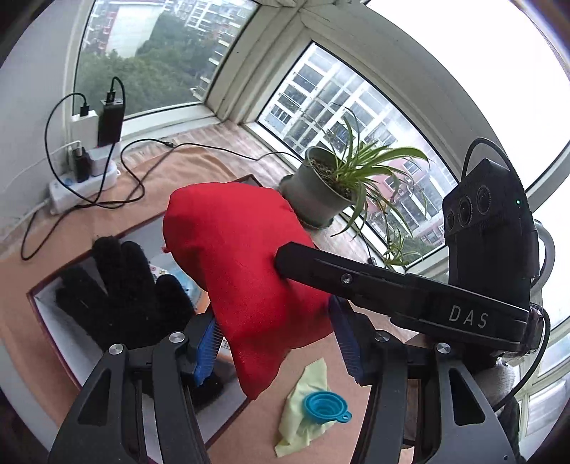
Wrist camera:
**Which is closer to where the photo was taken from, point 325,67 or the stuffed red cloth bag at pixel 245,271?
A: point 325,67 B: the stuffed red cloth bag at pixel 245,271**
B: the stuffed red cloth bag at pixel 245,271

**Which is closer to where the photo was taken from, the blue funnel at pixel 324,406 or the black glove at pixel 120,299?
A: the blue funnel B: the black glove**
B: the black glove

**Which is closer to where the photo was taken from, the pale green cloth at pixel 299,413 or the potted plant at pixel 320,192?
A: the potted plant B: the pale green cloth**
B: the pale green cloth

**Which is closer to where the photo was taken from, point 170,136 or point 127,206?
A: point 170,136 B: point 127,206**
B: point 127,206

**Which is closer to where the photo was taken from, point 113,129 or point 462,188?
A: point 113,129 B: point 462,188**
B: point 462,188

**Which is closer to where the photo was taken from, point 352,228 or point 106,239?
A: point 106,239 B: point 352,228**
A: point 106,239

**Give the 3D distance separating the blue funnel at pixel 324,406 and the potted plant at pixel 320,192.
A: 54cm B: 36cm**
B: 36cm

